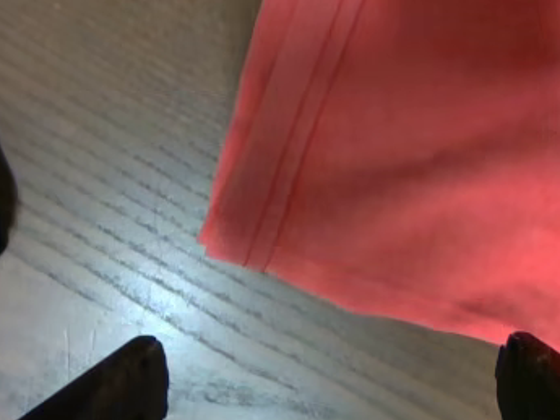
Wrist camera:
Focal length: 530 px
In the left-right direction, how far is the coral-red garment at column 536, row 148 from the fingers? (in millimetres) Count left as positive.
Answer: -70
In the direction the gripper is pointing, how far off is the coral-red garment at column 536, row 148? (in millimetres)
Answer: 96
